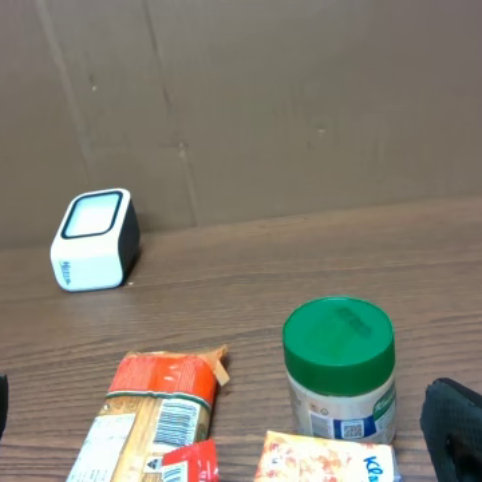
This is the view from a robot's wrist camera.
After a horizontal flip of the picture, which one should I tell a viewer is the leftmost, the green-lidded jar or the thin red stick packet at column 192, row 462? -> the green-lidded jar
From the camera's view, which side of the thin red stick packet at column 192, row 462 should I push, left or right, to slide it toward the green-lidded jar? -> left
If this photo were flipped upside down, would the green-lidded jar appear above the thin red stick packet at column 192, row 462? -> no
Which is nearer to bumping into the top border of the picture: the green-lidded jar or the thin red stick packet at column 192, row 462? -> the green-lidded jar
